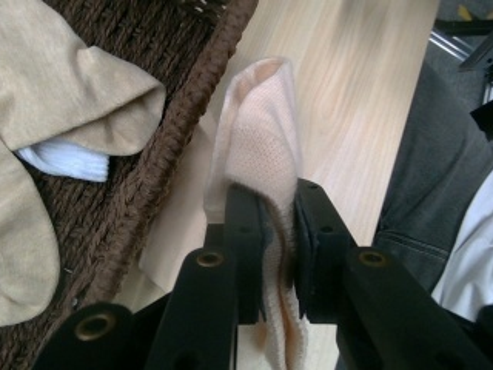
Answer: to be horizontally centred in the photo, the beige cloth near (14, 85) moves right.
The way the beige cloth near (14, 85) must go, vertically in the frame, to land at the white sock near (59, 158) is down.
